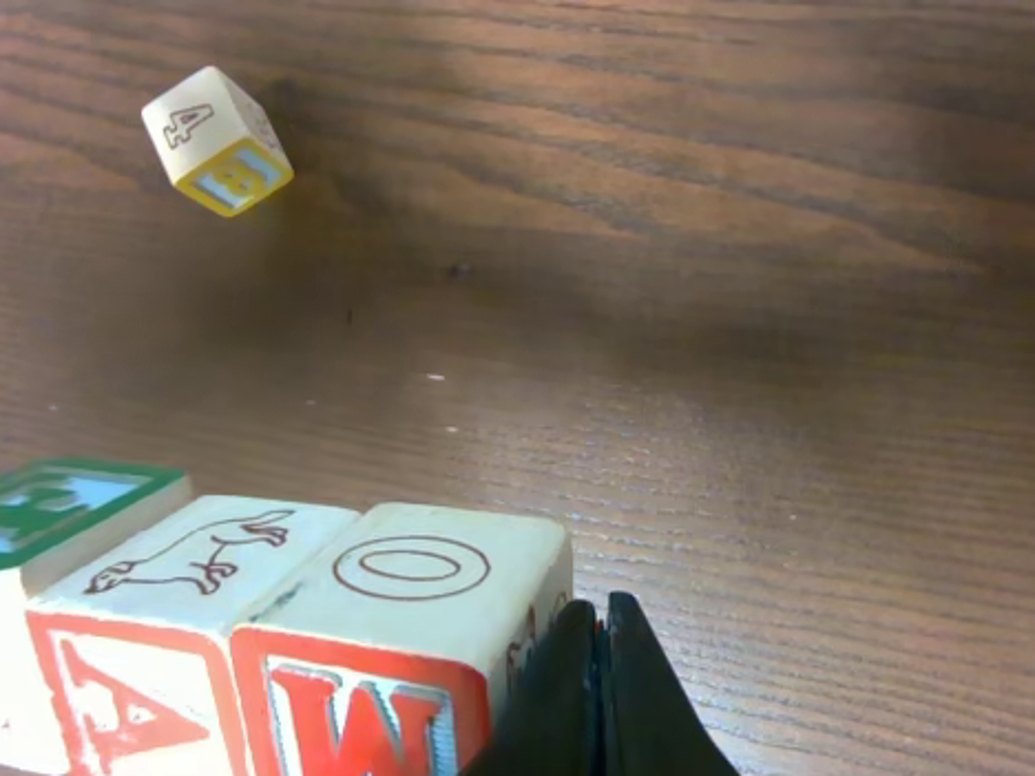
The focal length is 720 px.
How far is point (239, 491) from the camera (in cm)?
23.7
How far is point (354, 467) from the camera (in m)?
0.231
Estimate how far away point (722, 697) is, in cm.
20.2
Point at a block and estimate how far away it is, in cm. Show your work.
Location: (204, 122)
Edges: (169, 175), (265, 112)
Size in the image = √((265 − 169)² + (175 − 112)²) = 115 px
True size ≈ 3.9 cm
Depth = focal length × true size ÷ size in the image = 720 × 3.9 ÷ 115 = 24.4 cm
